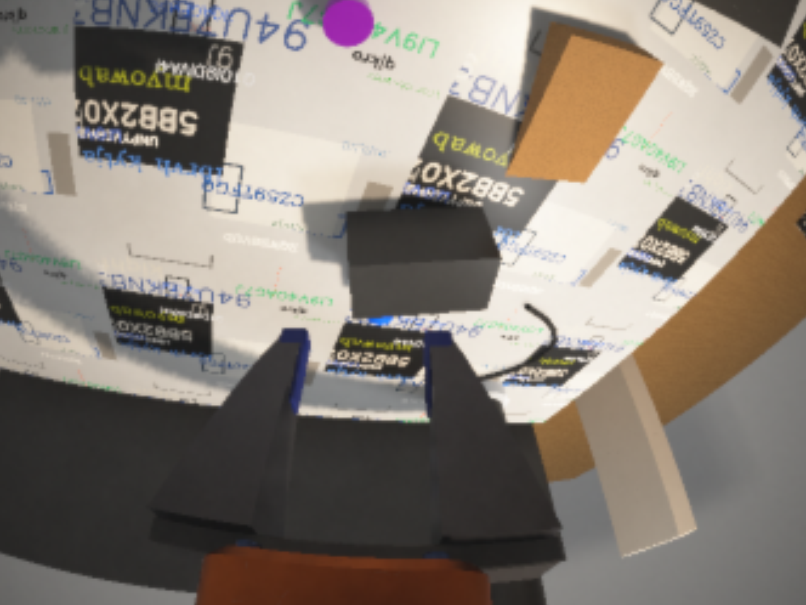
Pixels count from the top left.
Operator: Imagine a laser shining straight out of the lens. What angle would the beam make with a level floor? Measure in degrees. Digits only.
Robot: 39
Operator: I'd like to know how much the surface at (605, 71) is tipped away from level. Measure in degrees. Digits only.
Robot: 14
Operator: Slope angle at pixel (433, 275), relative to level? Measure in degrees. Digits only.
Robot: 0
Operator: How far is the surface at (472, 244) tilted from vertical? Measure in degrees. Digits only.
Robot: 0
